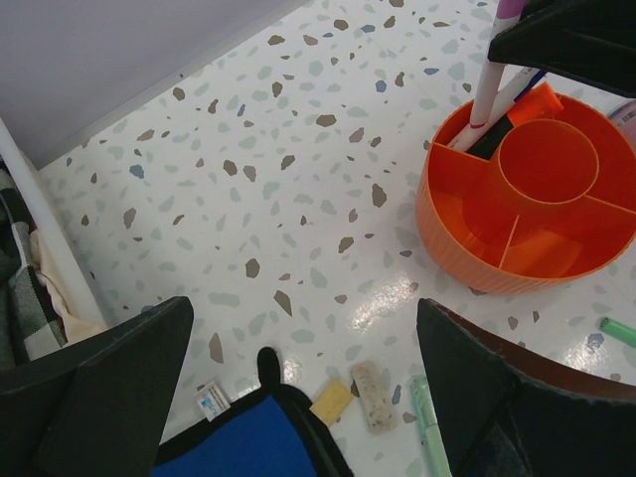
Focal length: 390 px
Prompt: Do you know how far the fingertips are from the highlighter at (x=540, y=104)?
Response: 243 mm

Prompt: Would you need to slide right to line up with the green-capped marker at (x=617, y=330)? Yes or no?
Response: yes

